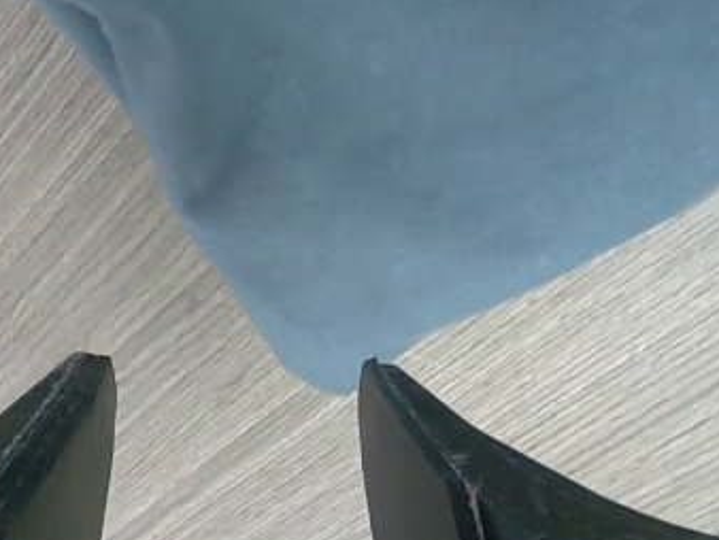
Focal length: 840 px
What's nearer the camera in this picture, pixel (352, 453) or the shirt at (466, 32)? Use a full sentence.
In the depth comparison of pixel (352, 453) and the shirt at (466, 32), the closer one is the shirt at (466, 32).
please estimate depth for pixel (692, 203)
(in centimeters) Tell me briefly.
Pixel (692, 203) has a depth from the camera of 21.3 cm.
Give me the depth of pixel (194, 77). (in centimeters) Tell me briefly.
The depth of pixel (194, 77) is 20.3 cm.
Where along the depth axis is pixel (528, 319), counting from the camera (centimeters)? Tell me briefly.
In camera coordinates, pixel (528, 319) has a depth of 23.2 cm.
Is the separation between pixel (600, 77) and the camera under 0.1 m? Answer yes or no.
no
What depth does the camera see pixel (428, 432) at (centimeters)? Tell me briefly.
Pixel (428, 432) is at a depth of 10.5 cm.
